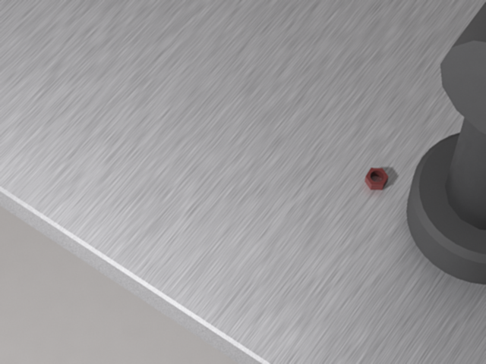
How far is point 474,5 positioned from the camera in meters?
0.833

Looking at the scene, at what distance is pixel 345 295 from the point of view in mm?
716

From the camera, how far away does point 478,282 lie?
713 millimetres

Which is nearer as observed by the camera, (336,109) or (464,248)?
(464,248)

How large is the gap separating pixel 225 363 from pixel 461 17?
2.442 feet

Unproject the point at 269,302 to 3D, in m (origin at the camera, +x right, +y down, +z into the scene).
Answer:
(0.016, 0.073, 0.714)

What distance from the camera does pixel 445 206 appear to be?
70.6 cm

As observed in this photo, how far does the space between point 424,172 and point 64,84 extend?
0.253 metres

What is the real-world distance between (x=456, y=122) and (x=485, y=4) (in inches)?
8.26

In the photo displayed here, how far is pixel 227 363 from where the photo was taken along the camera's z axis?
4.803ft

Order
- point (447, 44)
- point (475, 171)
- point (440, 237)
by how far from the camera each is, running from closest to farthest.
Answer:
1. point (475, 171)
2. point (440, 237)
3. point (447, 44)

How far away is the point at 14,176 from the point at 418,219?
26.1 cm

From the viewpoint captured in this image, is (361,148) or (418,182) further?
(361,148)

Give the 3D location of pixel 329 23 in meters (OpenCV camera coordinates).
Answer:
(0.061, -0.112, 0.825)

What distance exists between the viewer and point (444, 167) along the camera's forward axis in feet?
2.365

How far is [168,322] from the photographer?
149.3 centimetres

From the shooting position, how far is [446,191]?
712 mm
